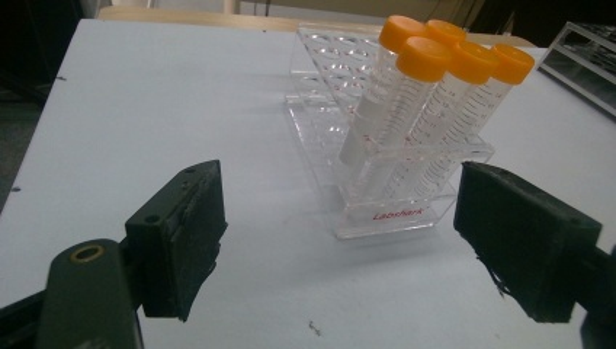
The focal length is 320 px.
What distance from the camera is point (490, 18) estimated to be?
4.517 ft

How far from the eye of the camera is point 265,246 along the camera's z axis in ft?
0.622

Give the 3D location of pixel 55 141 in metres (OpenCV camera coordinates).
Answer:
(-0.173, -0.023, 0.215)

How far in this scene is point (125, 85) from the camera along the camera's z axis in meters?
0.274

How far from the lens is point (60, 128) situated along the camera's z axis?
224mm

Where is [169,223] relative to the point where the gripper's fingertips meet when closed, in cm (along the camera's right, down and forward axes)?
(-3.8, 0.8, -4.7)

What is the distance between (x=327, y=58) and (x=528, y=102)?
0.328 meters

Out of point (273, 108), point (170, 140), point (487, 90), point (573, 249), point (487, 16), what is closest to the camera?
point (573, 249)

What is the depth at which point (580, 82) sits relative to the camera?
44.6cm

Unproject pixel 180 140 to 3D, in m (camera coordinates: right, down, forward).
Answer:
(-0.096, -0.026, 0.240)

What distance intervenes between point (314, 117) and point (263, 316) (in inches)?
7.21

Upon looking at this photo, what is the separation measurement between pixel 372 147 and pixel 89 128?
0.206 meters

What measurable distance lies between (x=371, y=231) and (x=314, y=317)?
0.071 metres

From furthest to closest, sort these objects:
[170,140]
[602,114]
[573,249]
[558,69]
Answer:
[558,69] > [602,114] > [170,140] > [573,249]

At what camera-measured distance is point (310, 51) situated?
22.8cm

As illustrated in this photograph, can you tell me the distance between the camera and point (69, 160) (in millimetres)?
206

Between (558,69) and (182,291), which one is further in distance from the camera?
(558,69)

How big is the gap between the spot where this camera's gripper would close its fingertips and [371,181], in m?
0.070

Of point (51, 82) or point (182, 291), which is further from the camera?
point (51, 82)

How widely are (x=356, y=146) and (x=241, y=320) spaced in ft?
0.362

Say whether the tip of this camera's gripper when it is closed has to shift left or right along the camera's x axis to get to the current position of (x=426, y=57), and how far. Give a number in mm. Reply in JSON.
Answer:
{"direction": "right", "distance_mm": 38}

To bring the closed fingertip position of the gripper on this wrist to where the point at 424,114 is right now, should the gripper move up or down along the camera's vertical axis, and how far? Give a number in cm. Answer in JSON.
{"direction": "up", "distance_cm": 3.4}

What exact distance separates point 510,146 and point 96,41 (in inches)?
17.14

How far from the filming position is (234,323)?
156mm

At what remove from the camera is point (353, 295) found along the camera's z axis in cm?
17.8

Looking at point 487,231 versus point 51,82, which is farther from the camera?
point 51,82

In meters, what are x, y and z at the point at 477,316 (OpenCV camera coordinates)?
(0.099, 0.083, 0.183)
